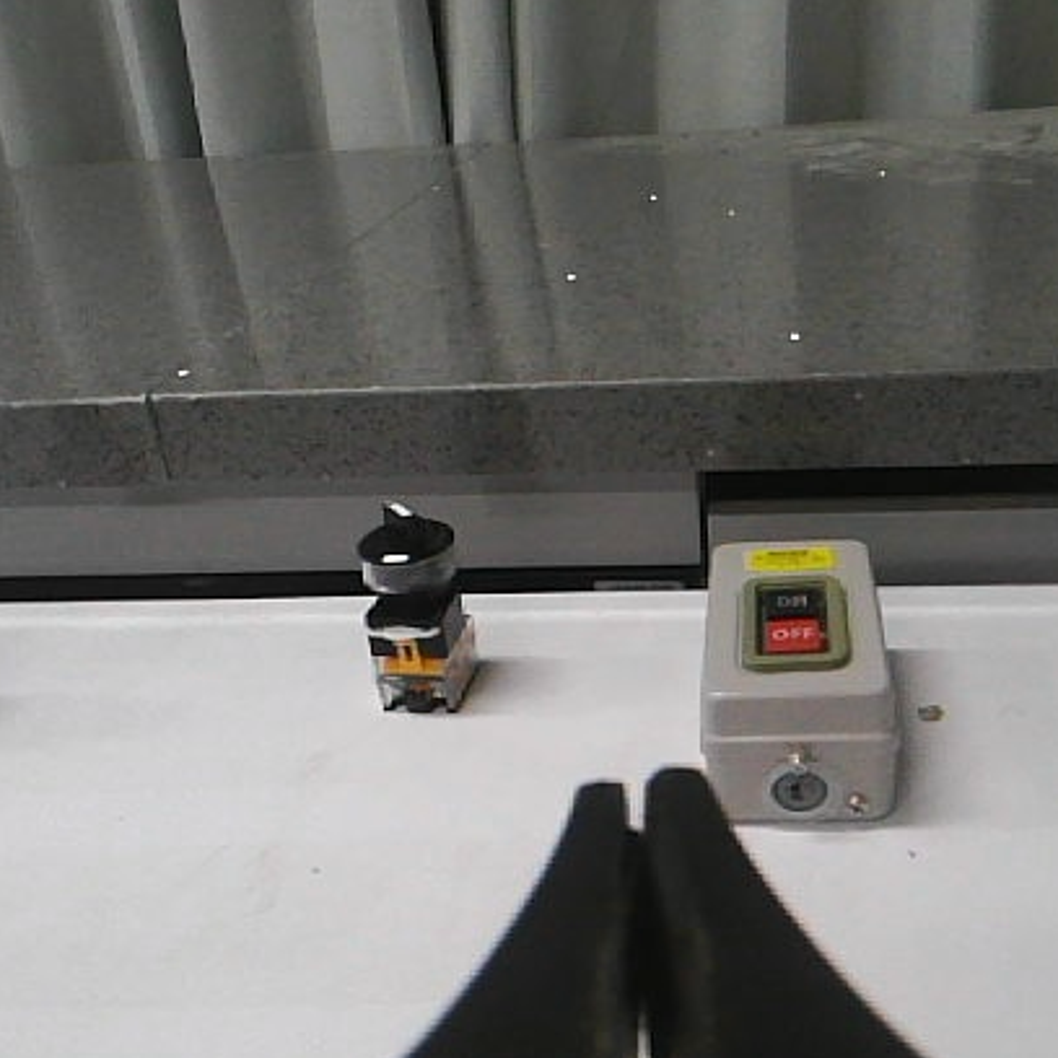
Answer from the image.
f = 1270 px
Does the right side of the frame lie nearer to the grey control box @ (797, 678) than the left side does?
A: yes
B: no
A
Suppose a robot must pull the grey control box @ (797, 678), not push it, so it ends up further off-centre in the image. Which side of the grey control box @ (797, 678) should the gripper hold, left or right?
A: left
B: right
B
